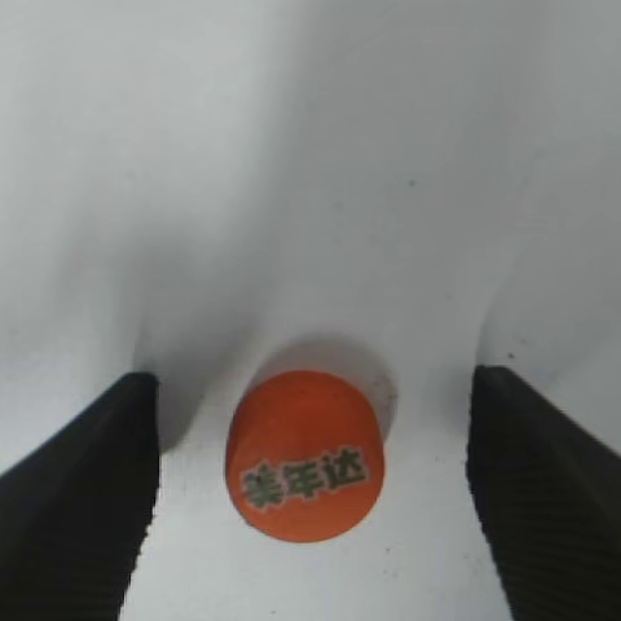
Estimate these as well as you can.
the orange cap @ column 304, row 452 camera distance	10.4 centimetres
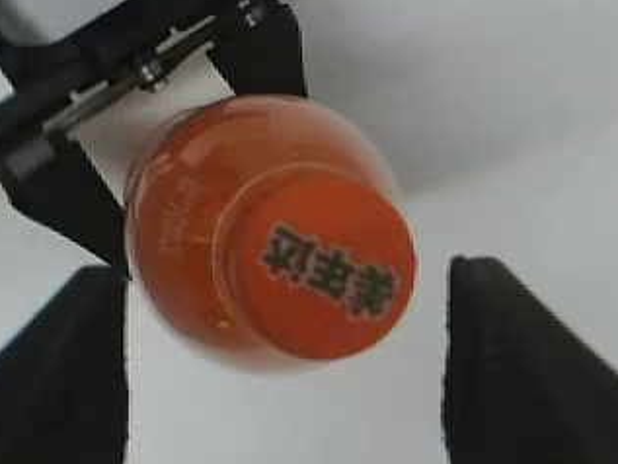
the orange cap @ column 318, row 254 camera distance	14.8 centimetres
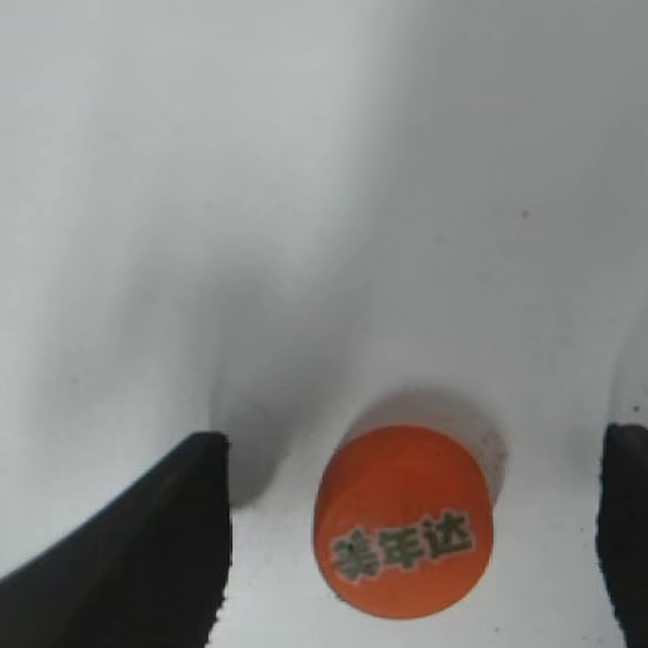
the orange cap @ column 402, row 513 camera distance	10.7 centimetres
